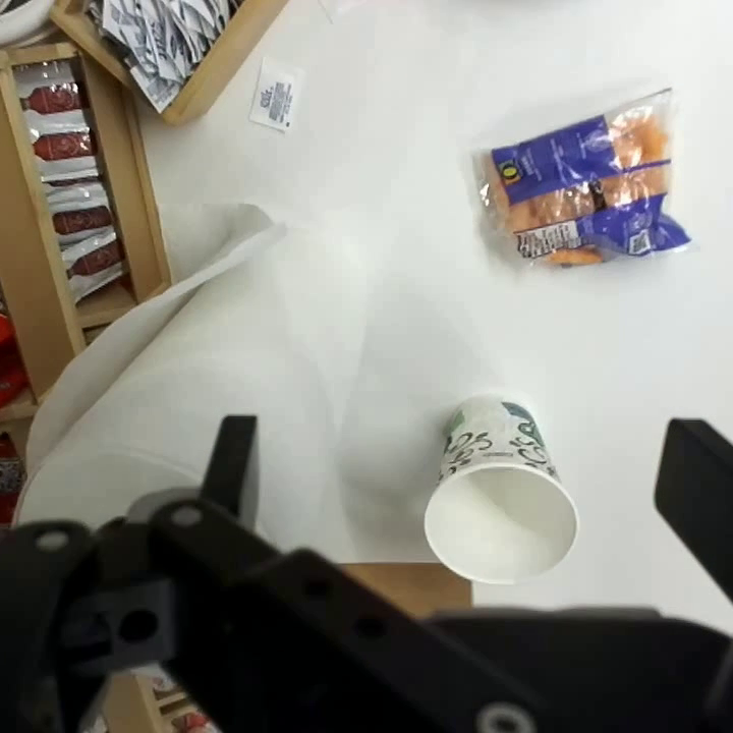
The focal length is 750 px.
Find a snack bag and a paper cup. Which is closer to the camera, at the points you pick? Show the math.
Snack bag: at (574, 181), depth ≈ 42.4 cm
Paper cup: at (501, 510), depth ≈ 50.6 cm
Compare the depths: 42.4 < 50.6
Closer to the camera: snack bag
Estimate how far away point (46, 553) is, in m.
0.103
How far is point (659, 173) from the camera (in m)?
0.419
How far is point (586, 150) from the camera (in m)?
0.420
